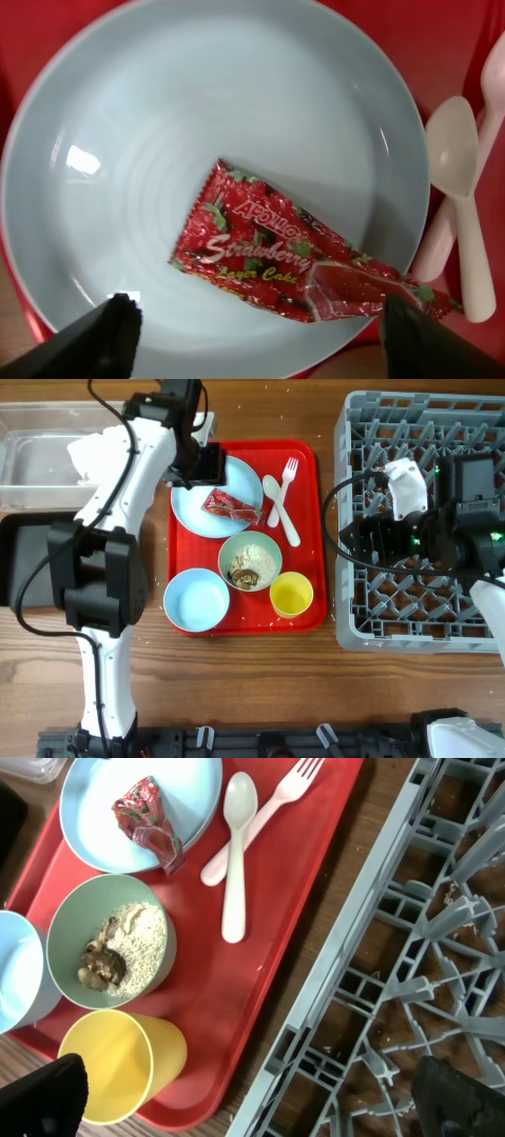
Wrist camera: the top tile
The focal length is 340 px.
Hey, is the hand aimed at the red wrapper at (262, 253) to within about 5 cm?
yes
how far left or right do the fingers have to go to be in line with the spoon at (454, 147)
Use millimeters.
My estimate is 98 mm to the right.
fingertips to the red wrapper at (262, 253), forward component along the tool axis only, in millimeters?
About 64 mm.
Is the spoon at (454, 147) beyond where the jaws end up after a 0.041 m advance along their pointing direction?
yes
